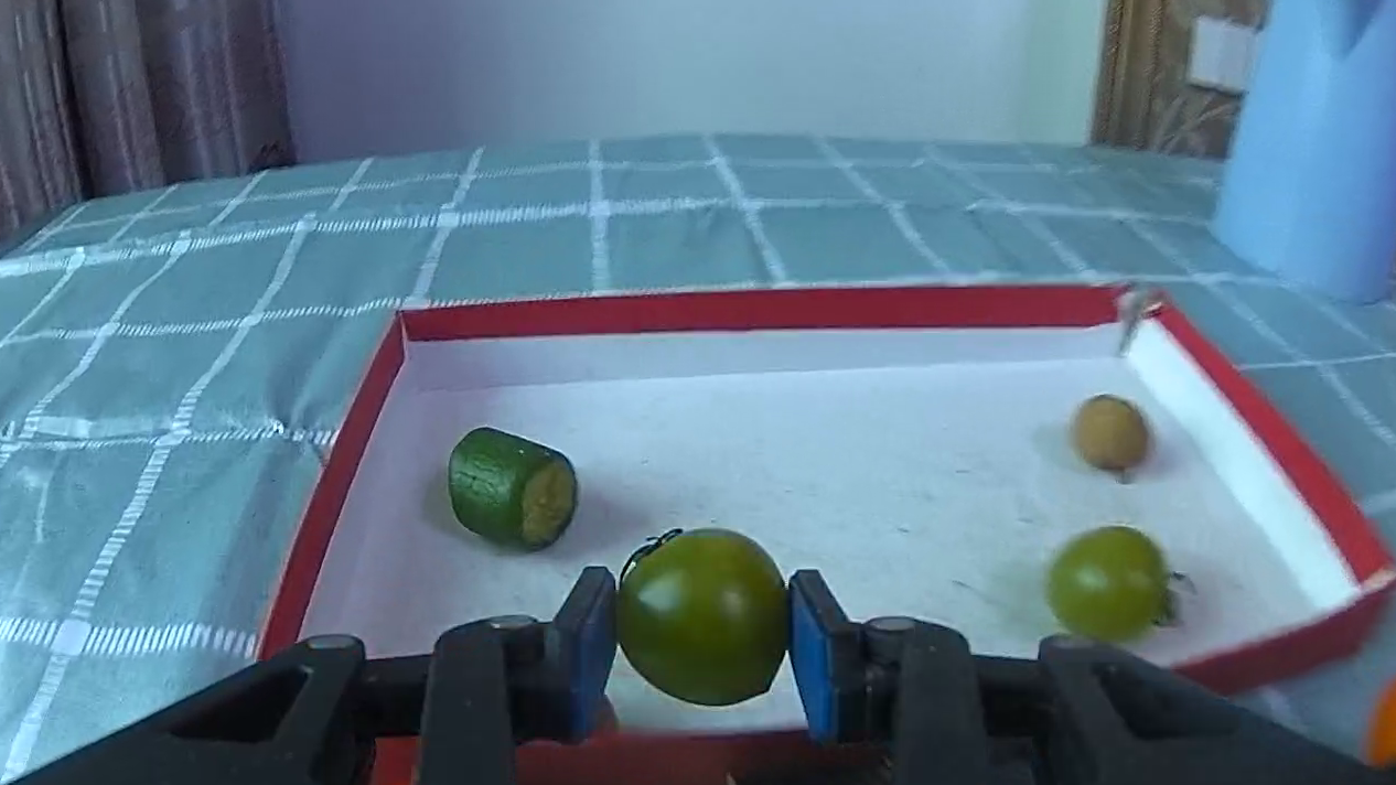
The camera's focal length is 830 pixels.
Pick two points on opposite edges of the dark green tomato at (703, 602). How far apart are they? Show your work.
Actual size ≈ 3.3 cm
Edges: (703, 528), (703, 706)
Apparent size = 706 - 528 = 178 px
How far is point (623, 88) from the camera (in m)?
1.129
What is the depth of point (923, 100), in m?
1.088
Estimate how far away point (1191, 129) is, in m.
0.944
